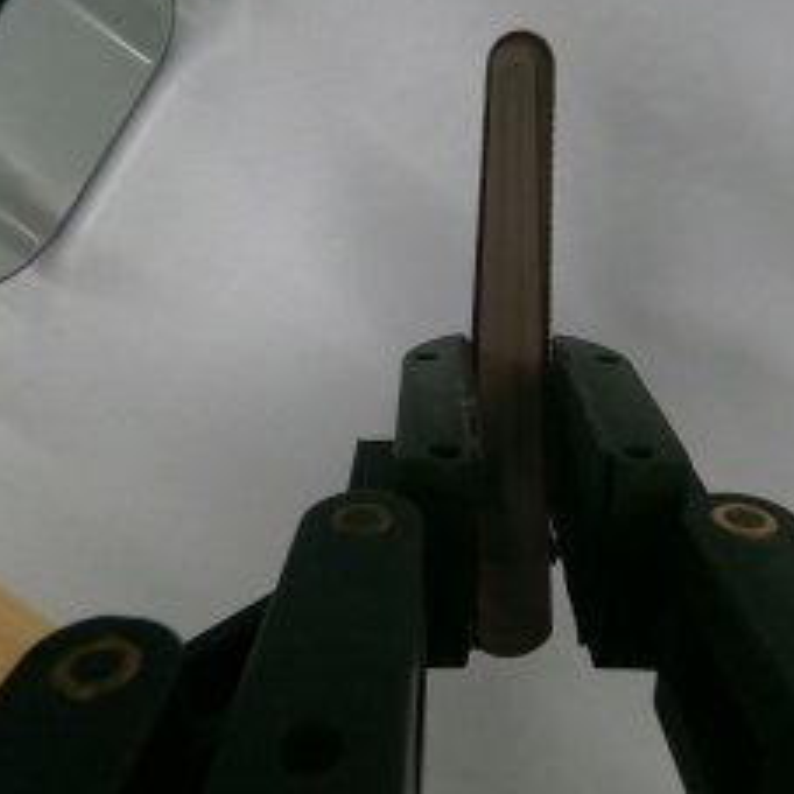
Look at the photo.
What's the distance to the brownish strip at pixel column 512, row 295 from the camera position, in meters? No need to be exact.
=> About 0.09 meters
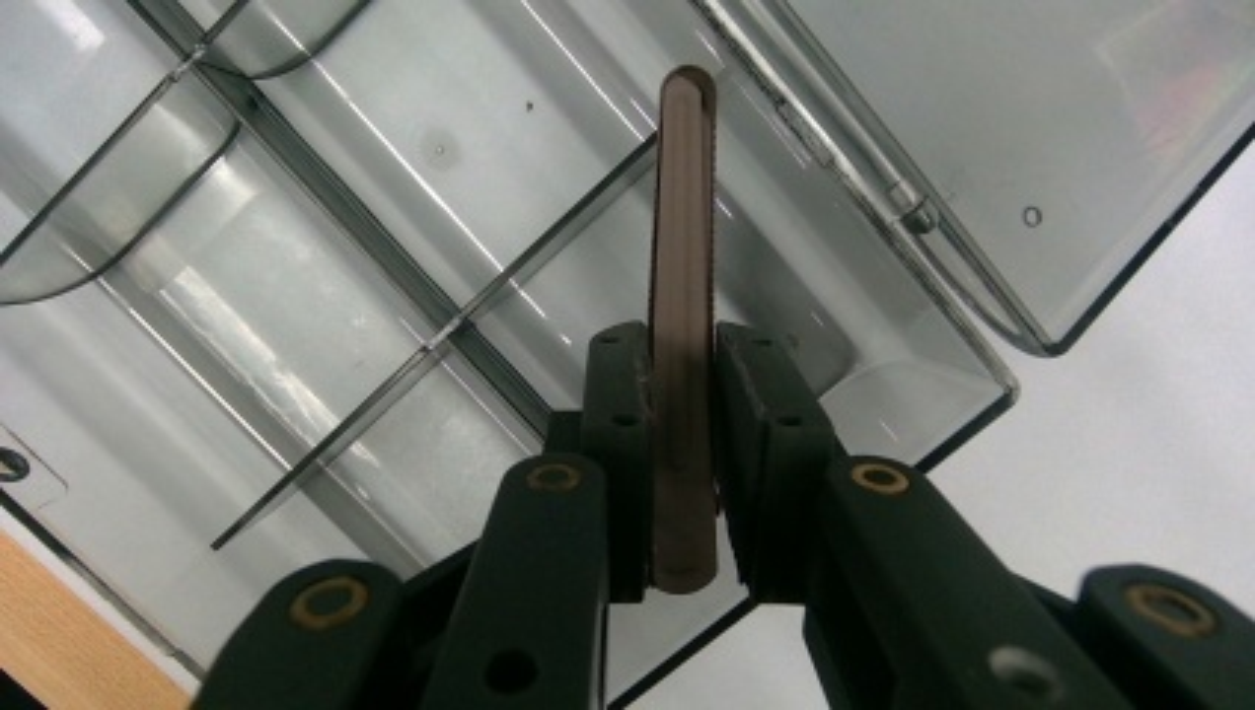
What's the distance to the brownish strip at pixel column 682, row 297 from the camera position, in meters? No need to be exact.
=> About 0.09 meters
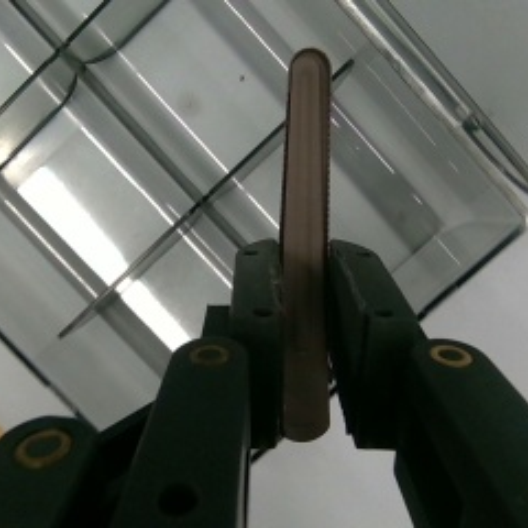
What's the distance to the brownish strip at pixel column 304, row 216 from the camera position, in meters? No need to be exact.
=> About 0.09 meters
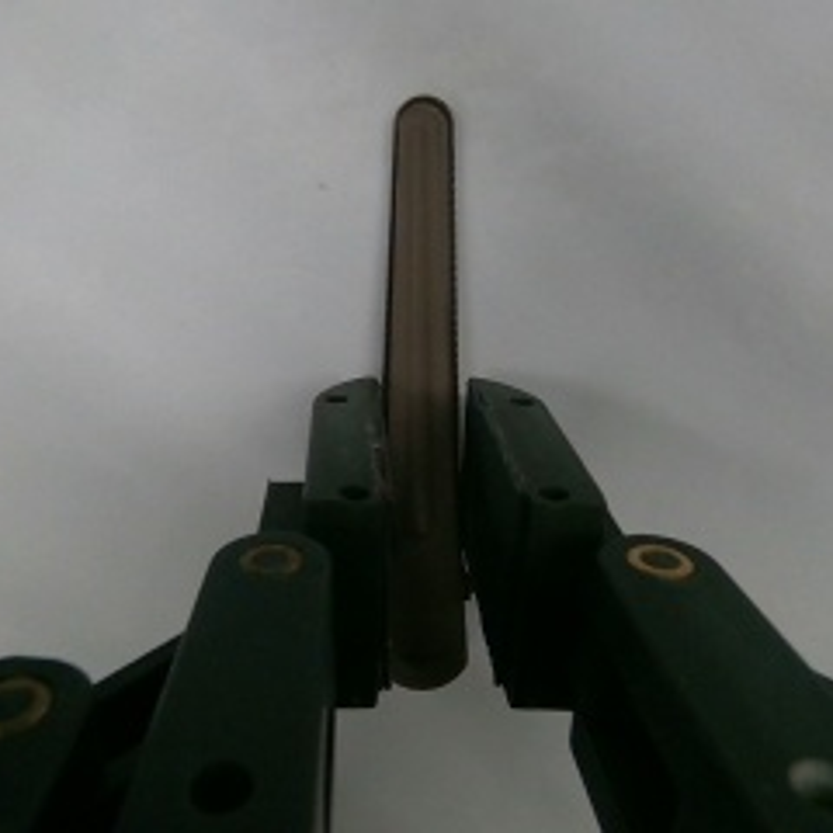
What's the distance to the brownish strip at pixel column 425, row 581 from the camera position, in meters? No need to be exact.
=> About 0.09 meters
